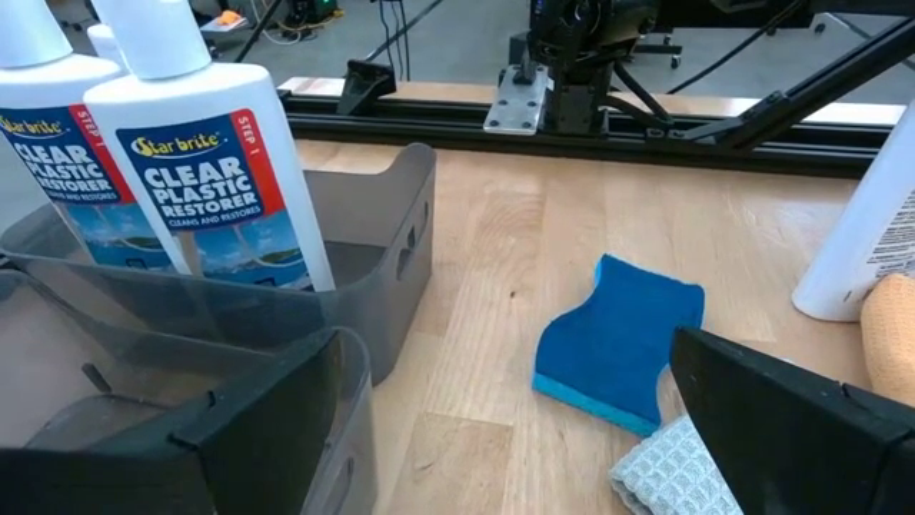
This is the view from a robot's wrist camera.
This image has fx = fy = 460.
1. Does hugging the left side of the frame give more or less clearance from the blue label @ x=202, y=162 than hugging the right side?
less
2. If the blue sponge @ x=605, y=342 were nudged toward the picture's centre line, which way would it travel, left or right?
left
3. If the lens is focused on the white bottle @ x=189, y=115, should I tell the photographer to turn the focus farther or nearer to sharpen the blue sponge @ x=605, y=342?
farther
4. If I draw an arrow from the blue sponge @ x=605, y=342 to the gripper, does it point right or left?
left
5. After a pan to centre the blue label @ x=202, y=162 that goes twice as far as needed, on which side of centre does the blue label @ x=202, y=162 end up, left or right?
right
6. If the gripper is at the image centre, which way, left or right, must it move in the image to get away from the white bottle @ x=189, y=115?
right
